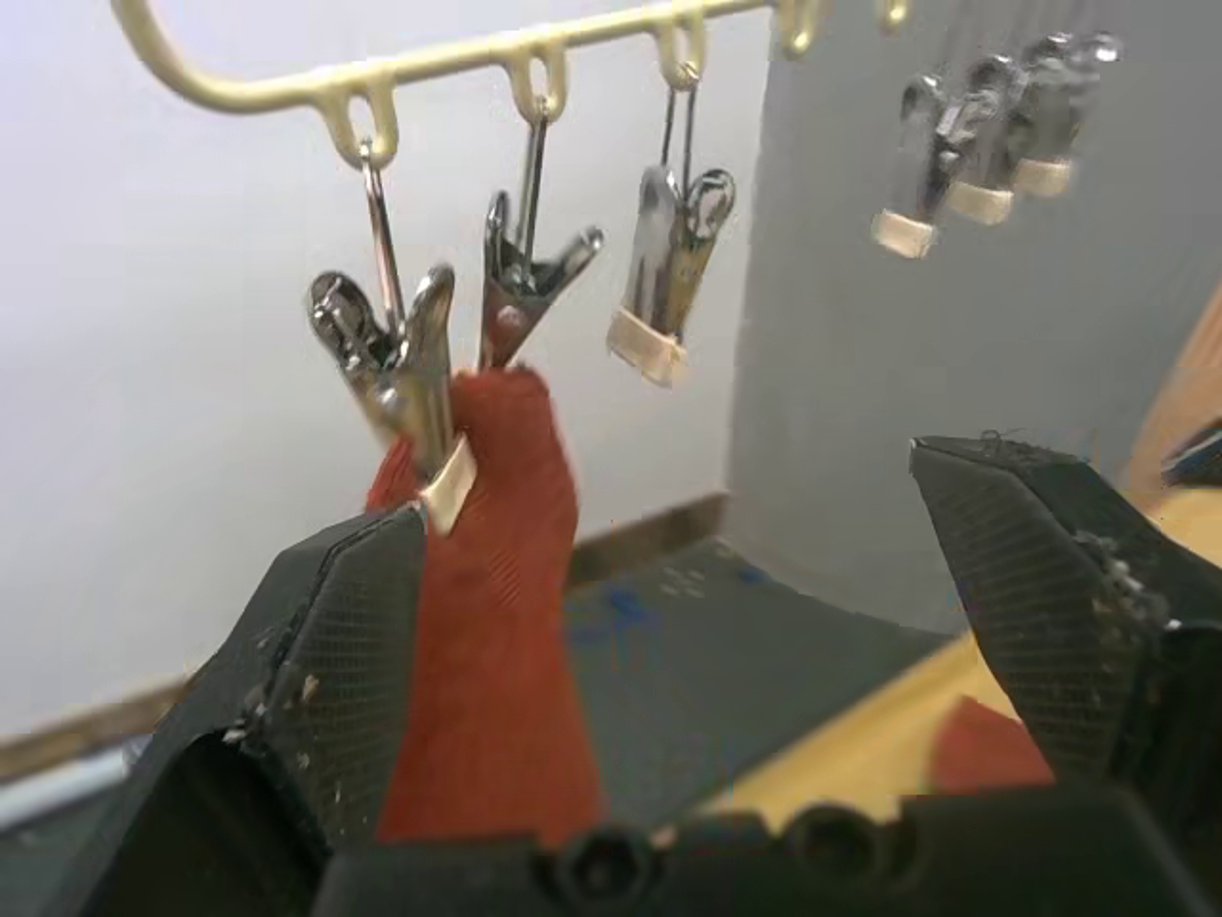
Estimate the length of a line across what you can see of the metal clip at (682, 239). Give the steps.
True size ≈ 1.6 cm
Edges: (637, 225), (710, 248)
Size in pixels = √((710 − 637)² + (248 − 225)²) = 77 px
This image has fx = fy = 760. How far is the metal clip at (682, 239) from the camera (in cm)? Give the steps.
Depth = focal length × true size ÷ size in pixels = 760 × 1.6 ÷ 77 = 15.8 cm
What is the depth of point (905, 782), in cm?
29.9
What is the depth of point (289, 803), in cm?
6.4
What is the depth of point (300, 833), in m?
0.07
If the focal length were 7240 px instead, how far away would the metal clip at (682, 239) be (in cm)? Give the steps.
Depth = focal length × true size ÷ size in pixels = 7240 × 1.6 ÷ 77 = 150.4 cm
